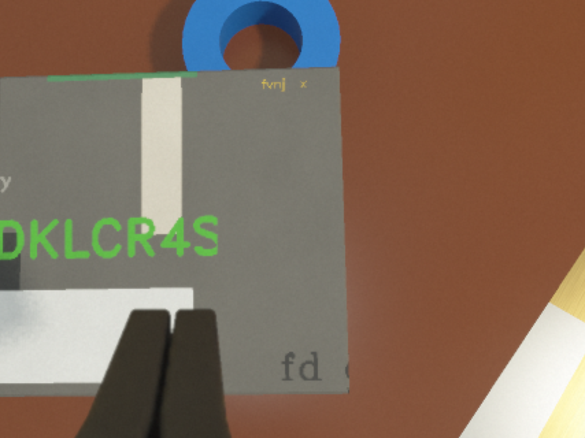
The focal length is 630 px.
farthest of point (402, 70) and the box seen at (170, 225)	Point (402, 70)
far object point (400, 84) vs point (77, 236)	Point (400, 84)
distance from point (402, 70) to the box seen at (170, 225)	13 cm
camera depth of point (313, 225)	19 cm
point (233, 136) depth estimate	19 cm
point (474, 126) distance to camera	26 cm
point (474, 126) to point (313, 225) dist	11 cm
